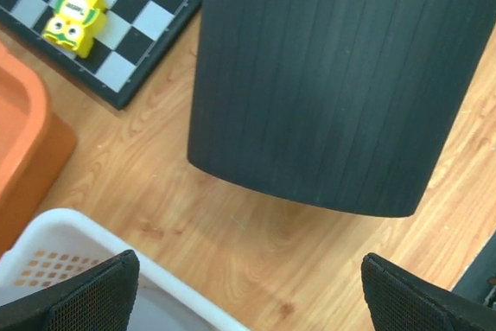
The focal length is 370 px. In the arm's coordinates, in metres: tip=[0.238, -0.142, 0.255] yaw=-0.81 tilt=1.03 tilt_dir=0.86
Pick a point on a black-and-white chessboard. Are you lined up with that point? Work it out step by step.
Black-and-white chessboard: pixel (145, 22)
Spot straight below the gripper: (290, 263)
Gap right in the image ≈ -0.160 m
Gap up in the image ≈ 0.266 m
Image right, in the arm's axes = (cos(yaw), sin(yaw)) = (cos(-0.81), sin(-0.81)) = (0.689, -0.724)
Image up, in the arm's axes = (-sin(yaw), cos(yaw)) = (0.724, 0.689)
Move = gap right × image right + gap up × image up = -0.160 × (0.689, -0.724) + 0.266 × (0.724, 0.689) = (0.082, 0.299) m
New position = tip + move = (0.238, -0.142) + (0.082, 0.299) = (0.320, 0.157) m
Length of the move = √(0.082² + 0.299²) = 0.310 m
Lined up (within 0.02 m)? 0.310 ≥ 0.02, so no
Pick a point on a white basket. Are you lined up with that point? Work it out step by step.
White basket: pixel (64, 244)
Spot straight below the gripper: (290, 263)
Gap right in the image ≈ -0.200 m
Gap up in the image ≈ 0.013 m
Image right, in the arm's axes = (cos(yaw), sin(yaw)) = (cos(-0.81), sin(-0.81)) = (0.689, -0.724)
Image up, in the arm's axes = (-sin(yaw), cos(yaw)) = (0.724, 0.689)
Move = gap right × image right + gap up × image up = -0.200 × (0.689, -0.724) + 0.013 × (0.724, 0.689) = (-0.128, 0.154) m
New position = tip + move = (0.238, -0.142) + (-0.128, 0.154) = (0.110, 0.012) m
Length of the move = √((-0.128)² + 0.154²) = 0.200 m
Lined up (within 0.02 m)? 0.200 ≥ 0.02, so no
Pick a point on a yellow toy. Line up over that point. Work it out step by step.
Yellow toy: pixel (77, 23)
Spot straight below the gripper: (290, 263)
Gap right in the image ≈ -0.230 m
Gap up in the image ≈ 0.256 m
Image right, in the arm's axes = (cos(yaw), sin(yaw)) = (cos(-0.81), sin(-0.81)) = (0.689, -0.724)
Image up, in the arm's axes = (-sin(yaw), cos(yaw)) = (0.724, 0.689)
Move = gap right × image right + gap up × image up = -0.230 × (0.689, -0.724) + 0.256 × (0.724, 0.689) = (0.027, 0.343) m
New position = tip + move = (0.238, -0.142) + (0.027, 0.343) = (0.265, 0.201) m
Length of the move = √(0.027² + 0.343²) = 0.344 m
Already lined up (within 0.02 m)? 0.344 ≥ 0.02, so no
